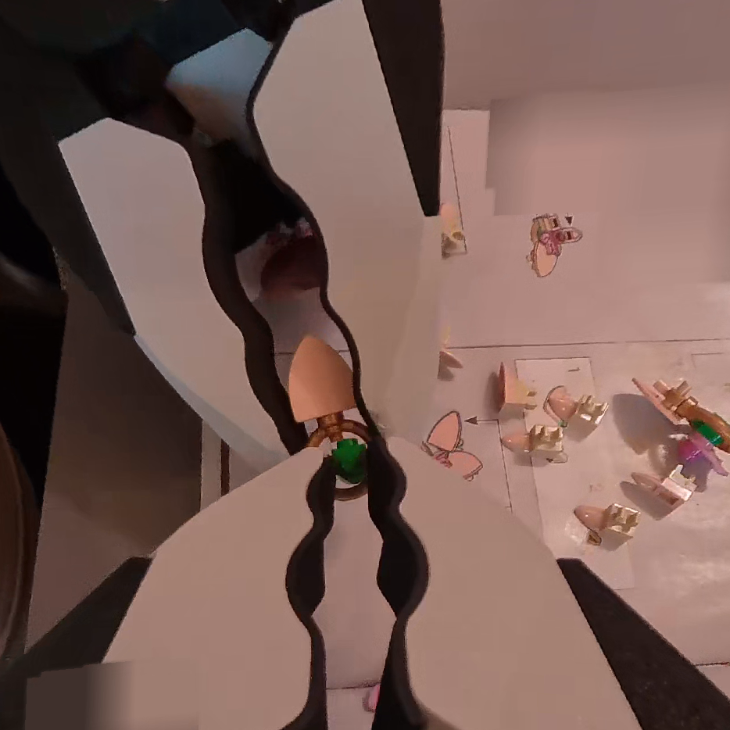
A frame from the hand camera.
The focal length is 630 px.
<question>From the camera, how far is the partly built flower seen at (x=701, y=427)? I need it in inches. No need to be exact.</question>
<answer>Roughly 7 inches</answer>
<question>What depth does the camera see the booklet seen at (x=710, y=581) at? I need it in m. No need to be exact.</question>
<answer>Roughly 0.17 metres</answer>
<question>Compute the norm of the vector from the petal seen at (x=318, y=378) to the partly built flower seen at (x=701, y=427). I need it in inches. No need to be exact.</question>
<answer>Roughly 5 inches</answer>
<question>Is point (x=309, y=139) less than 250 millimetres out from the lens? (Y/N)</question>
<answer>Y</answer>
